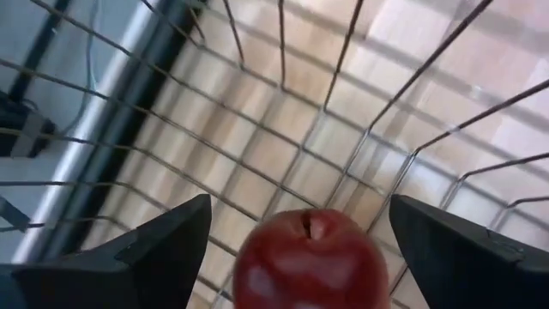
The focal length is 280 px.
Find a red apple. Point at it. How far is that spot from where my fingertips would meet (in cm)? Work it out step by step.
Where the fingertips would meet: pixel (302, 205), depth ≈ 11.0 cm
Red apple: pixel (310, 266), depth ≈ 10.2 cm
Ahead = object depth - fingertip depth = 10.2 - 11.0 = -0.8 cm
Right of the fingertips ≈ 0.2 cm
Down from the fingertips ≈ 2.1 cm
Straight-line distance = √(ahead² + right² + down²) = √((-0.8)² + 0.2² + 2.1²) = 2.3 cm
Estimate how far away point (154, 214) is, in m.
0.181
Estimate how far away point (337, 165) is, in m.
0.165
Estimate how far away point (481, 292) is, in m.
0.064
